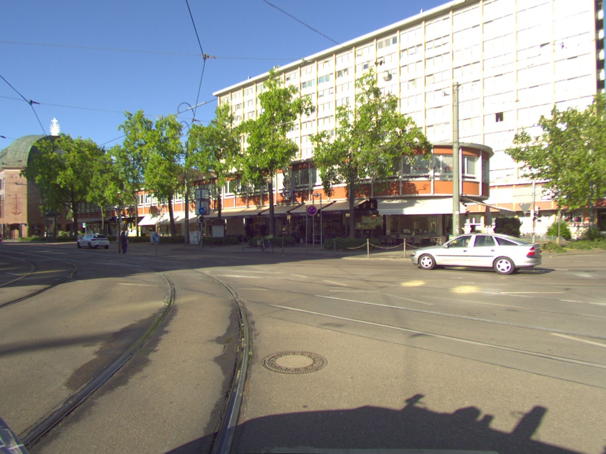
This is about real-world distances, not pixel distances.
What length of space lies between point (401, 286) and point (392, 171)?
18.4 m

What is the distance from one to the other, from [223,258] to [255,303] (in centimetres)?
2553

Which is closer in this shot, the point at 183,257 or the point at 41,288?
the point at 41,288

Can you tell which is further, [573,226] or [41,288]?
[573,226]

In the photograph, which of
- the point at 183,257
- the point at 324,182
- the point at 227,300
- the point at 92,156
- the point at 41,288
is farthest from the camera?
the point at 92,156

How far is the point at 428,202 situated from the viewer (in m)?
30.0

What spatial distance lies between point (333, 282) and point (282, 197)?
21410mm

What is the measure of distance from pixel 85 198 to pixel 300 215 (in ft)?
158

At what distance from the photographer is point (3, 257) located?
56.8 ft

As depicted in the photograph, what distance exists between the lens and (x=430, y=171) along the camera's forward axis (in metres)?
30.0

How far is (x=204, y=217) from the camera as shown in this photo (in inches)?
1373

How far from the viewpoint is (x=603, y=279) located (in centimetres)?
1548

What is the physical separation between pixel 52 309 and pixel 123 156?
152 ft

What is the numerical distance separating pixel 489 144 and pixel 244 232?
40.5 meters

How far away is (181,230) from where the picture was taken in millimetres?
49455

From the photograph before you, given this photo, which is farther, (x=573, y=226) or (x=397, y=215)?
(x=573, y=226)

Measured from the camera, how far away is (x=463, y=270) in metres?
14.0

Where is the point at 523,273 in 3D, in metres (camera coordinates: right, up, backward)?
(7.24, -1.48, -12.82)

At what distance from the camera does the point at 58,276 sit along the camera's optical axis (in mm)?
22409

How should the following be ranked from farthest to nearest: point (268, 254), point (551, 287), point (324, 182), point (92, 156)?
1. point (92, 156)
2. point (324, 182)
3. point (268, 254)
4. point (551, 287)

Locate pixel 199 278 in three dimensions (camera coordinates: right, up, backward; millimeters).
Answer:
(-5268, -2515, -18872)

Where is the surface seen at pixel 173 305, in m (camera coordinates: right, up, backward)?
(-3.97, -2.32, -11.36)

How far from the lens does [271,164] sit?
32.8 m
